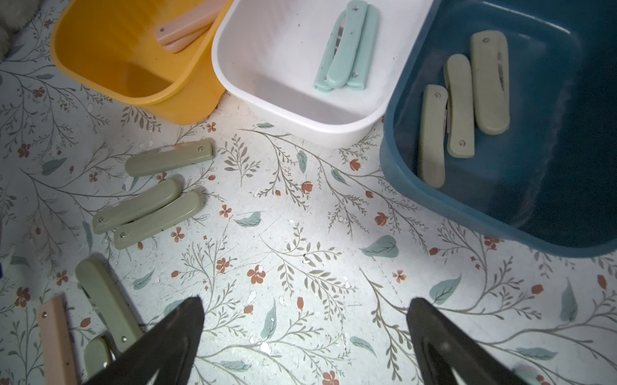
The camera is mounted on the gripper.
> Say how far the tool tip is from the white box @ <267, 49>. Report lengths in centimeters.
Around 25.9 centimeters.
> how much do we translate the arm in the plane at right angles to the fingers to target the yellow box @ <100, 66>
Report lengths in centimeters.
Left 24.6 centimeters, up 9.5 centimeters.
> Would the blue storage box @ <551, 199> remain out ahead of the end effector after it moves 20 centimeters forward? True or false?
False.
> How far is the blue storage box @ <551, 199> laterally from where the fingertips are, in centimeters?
Right 20.6 centimeters.
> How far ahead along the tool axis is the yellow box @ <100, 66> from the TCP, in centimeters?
Around 22.4 centimeters.
